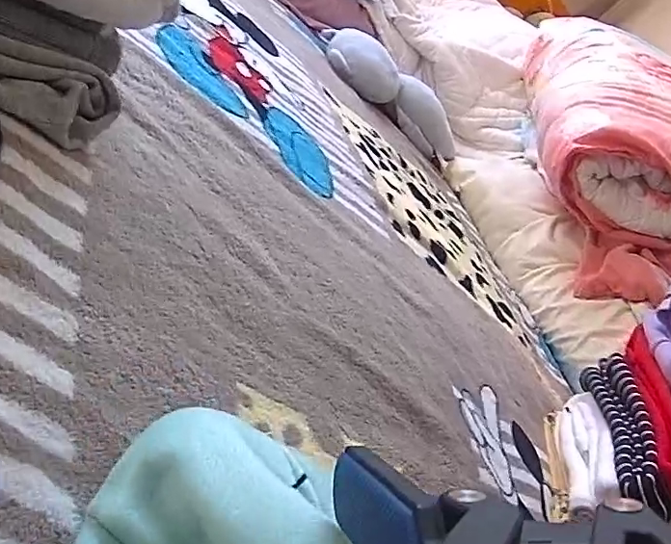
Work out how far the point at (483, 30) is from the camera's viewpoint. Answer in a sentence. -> From where the picture was taken, the point at (483, 30) is about 50.5 inches away.
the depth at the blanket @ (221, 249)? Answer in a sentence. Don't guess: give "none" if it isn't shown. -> The blanket @ (221, 249) lies at roughly 13.7 inches from the camera.
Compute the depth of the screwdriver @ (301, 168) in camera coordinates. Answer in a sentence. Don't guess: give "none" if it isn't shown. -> none
